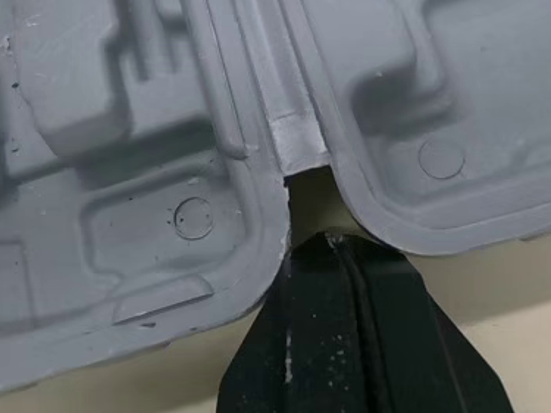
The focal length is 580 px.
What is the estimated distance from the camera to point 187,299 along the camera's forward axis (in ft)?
0.276

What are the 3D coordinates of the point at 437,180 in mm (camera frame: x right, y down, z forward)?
(27, -4, 95)

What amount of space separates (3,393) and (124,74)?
0.056m

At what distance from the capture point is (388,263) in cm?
8.3

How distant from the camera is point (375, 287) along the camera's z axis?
77mm

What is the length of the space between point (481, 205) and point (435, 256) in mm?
12

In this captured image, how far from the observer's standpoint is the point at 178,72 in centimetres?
10.2

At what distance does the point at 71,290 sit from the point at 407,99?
0.224ft

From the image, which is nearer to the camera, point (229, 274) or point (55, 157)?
point (229, 274)

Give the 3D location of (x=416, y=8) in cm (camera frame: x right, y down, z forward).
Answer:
(2.6, -3.6, 10.4)

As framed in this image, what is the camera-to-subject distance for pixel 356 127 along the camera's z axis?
3.62 inches

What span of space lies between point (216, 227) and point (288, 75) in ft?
0.093

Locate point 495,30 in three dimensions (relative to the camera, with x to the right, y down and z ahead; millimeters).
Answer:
(40, -32, 103)

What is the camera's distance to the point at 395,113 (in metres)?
0.099

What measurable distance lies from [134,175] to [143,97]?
0.014 meters

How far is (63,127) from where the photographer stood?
10.4 centimetres

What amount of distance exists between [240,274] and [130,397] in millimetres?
38

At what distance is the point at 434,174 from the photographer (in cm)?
9.6

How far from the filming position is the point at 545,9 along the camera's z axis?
103mm
